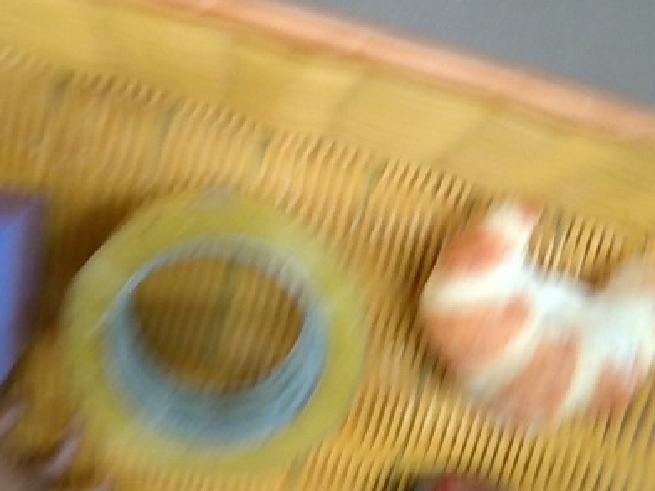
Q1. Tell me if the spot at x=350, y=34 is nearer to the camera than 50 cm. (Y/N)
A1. Y.

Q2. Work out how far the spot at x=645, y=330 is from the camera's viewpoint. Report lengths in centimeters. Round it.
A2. 26 cm.

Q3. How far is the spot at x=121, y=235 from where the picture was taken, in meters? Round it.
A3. 0.22 m.

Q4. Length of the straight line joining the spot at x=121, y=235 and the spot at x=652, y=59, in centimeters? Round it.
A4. 23 cm.

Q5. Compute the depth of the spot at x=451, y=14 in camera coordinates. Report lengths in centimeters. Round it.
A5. 28 cm.

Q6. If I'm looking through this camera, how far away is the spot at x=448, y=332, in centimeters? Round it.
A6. 26 cm.

